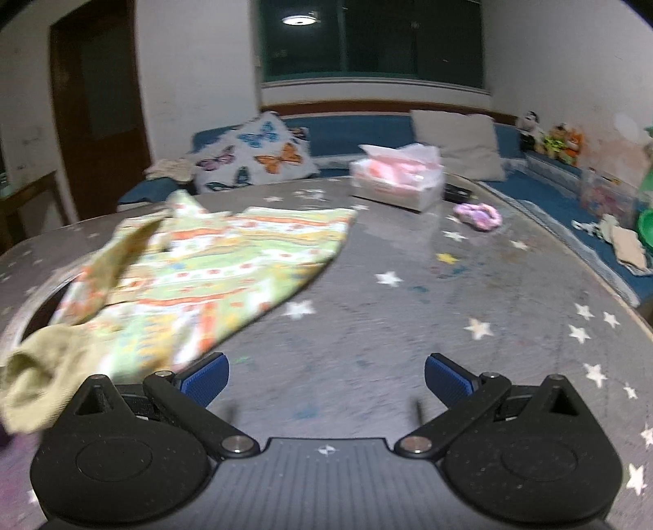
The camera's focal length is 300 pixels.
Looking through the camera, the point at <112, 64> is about 1.38 meters away.
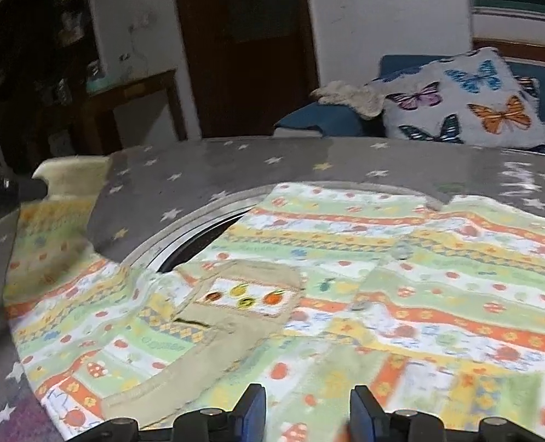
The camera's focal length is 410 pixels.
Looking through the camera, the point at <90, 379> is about 0.21 meters away.
